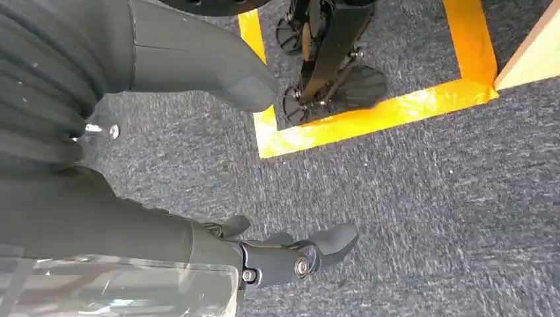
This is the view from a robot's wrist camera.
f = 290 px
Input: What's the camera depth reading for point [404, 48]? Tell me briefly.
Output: Depth: 0.587 metres.
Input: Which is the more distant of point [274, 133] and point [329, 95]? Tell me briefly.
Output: Point [274, 133] is farther.
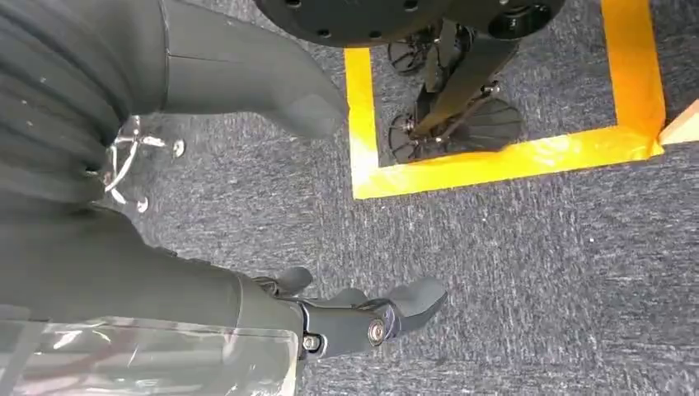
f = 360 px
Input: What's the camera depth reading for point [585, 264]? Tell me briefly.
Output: Depth: 0.541 metres.
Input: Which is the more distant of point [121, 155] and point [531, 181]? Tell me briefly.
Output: Point [121, 155] is farther.
